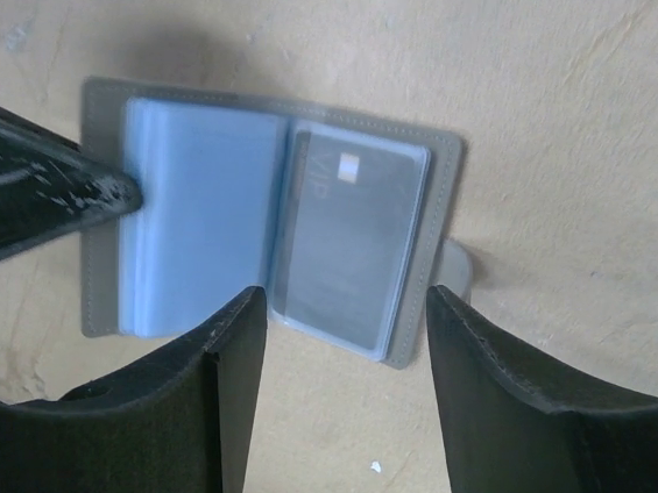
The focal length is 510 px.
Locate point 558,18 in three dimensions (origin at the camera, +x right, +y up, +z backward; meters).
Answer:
(0.079, 0.079, -0.169)

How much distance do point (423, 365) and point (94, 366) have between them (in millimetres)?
207

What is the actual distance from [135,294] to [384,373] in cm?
11.3

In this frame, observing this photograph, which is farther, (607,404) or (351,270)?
(351,270)

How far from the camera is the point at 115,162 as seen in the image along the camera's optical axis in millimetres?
186

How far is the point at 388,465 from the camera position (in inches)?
9.61

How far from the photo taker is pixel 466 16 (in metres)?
0.182

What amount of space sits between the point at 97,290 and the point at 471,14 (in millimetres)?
175

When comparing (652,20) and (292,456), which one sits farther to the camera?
(292,456)

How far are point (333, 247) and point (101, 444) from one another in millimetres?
175

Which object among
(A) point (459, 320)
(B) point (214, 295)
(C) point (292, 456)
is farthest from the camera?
(C) point (292, 456)

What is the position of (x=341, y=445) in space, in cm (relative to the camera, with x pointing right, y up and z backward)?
(0.7, -10.0, -25.3)

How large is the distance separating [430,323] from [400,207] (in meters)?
0.075

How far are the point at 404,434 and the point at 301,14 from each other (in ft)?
0.629

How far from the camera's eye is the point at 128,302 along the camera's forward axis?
201 mm

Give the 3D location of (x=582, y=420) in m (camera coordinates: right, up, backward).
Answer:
(0.025, -0.017, -0.048)

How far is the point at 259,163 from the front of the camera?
20.8cm

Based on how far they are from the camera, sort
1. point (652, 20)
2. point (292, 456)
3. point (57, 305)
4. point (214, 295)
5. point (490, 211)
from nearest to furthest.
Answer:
1. point (652, 20)
2. point (490, 211)
3. point (214, 295)
4. point (292, 456)
5. point (57, 305)

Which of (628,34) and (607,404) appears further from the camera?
(628,34)

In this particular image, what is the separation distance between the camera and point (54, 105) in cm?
27.5

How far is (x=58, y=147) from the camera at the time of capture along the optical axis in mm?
167

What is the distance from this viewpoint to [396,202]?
20.4 cm

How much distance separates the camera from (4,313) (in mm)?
338
